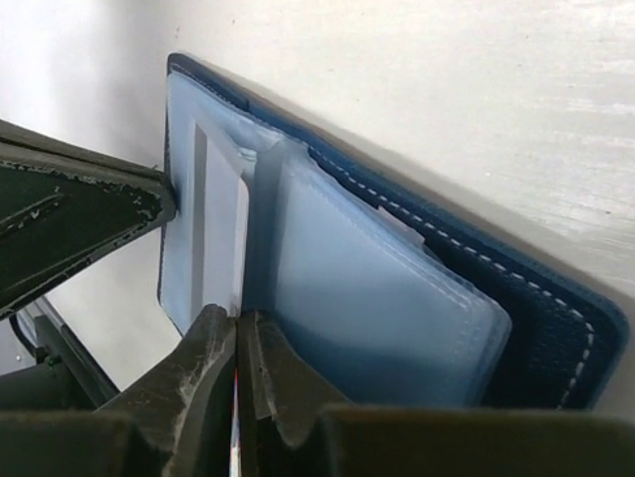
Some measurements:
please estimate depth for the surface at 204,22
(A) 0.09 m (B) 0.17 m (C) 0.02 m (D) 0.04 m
(B)
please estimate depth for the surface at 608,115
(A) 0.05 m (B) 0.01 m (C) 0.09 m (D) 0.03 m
(C)
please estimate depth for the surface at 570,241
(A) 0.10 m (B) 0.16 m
(A)
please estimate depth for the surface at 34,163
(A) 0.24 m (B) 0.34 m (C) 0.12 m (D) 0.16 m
(D)
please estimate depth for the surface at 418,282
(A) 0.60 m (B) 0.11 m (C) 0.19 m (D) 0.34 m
(B)
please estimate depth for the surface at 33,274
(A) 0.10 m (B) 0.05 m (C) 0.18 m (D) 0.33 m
(C)
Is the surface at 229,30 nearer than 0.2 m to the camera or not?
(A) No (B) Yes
(B)
